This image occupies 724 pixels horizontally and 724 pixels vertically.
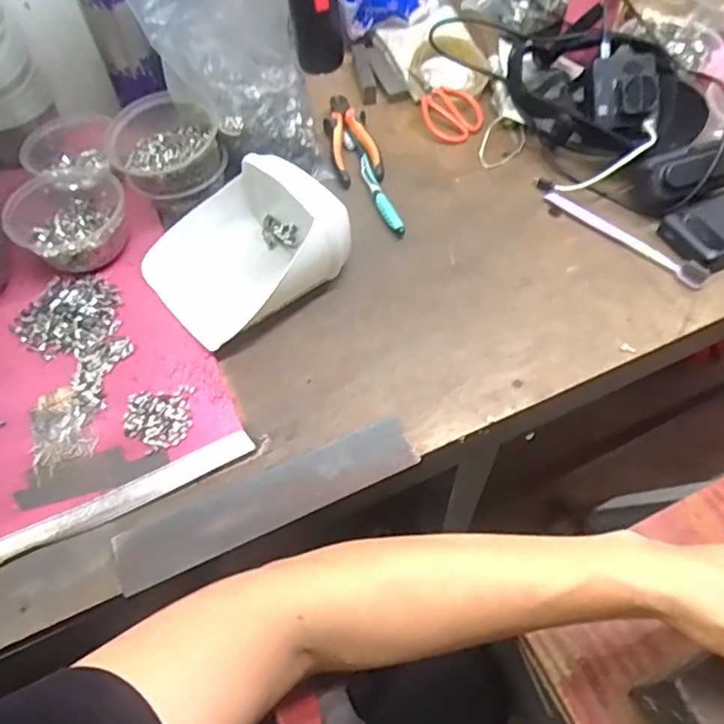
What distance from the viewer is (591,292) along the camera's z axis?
570 mm

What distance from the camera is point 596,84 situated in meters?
0.657

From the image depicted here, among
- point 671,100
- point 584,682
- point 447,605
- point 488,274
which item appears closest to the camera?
point 447,605

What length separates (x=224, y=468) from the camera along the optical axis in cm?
48.6

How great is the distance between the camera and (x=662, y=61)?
0.660 meters

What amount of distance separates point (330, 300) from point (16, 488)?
317mm

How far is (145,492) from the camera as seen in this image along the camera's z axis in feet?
1.555

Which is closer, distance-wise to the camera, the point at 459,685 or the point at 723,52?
the point at 459,685

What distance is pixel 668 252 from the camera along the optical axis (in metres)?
0.586

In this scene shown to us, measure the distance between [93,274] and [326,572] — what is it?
418 mm

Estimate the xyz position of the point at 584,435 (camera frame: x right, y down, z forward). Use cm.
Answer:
(41.6, 13.6, 107.8)

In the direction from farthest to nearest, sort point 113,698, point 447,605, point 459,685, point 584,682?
point 459,685 > point 584,682 > point 447,605 > point 113,698

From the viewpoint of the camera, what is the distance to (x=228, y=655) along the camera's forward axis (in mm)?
278

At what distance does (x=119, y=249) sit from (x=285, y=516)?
0.336 meters

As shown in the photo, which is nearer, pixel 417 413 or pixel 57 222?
pixel 417 413

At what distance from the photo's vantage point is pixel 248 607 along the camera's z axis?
0.300 m

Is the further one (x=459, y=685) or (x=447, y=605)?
(x=459, y=685)

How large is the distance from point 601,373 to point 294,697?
2.558ft

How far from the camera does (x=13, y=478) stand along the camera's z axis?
1.579ft

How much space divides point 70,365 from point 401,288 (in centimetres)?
31.9

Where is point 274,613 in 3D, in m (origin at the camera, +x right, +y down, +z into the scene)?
(-0.046, 0.131, 0.302)

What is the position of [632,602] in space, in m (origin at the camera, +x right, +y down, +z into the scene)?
(0.146, 0.130, 0.313)

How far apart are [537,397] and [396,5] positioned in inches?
22.26
